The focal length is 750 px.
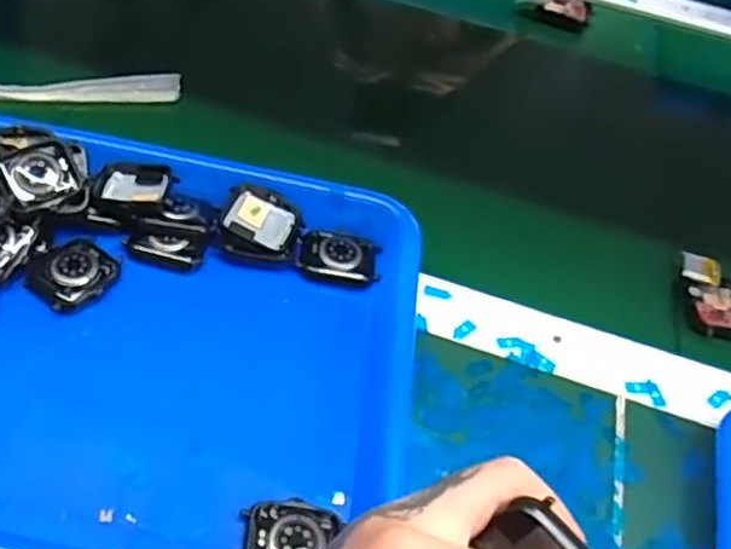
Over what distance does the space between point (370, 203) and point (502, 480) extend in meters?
0.223

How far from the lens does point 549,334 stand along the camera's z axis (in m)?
0.445

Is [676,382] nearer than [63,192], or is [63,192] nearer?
[63,192]

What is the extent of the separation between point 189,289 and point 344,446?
123 millimetres

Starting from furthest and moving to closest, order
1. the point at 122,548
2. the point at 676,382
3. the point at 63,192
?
the point at 676,382 → the point at 63,192 → the point at 122,548

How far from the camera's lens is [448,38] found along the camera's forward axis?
969 mm

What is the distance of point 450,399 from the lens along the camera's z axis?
40.5cm

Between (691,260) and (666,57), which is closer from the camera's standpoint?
(691,260)

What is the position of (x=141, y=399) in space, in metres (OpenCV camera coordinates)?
(-0.115, 0.065, 0.374)

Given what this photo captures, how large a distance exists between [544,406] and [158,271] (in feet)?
0.724

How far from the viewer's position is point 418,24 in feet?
3.118

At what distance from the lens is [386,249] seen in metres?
0.444

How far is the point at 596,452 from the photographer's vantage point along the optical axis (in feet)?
1.325

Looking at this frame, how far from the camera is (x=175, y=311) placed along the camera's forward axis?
1.324ft

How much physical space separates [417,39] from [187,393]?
2.268 ft

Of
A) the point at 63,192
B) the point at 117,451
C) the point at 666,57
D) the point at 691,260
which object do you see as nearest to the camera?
the point at 117,451

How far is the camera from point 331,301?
42.2 centimetres

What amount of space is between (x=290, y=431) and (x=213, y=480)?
47mm

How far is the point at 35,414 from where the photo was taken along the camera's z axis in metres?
0.349

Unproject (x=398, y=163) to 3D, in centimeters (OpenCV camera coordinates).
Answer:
(4.5, -16.8, 115.5)

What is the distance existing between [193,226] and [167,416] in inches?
4.31

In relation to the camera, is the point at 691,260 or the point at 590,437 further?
the point at 691,260

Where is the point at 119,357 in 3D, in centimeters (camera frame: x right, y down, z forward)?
(-13.0, 4.4, 38.1)
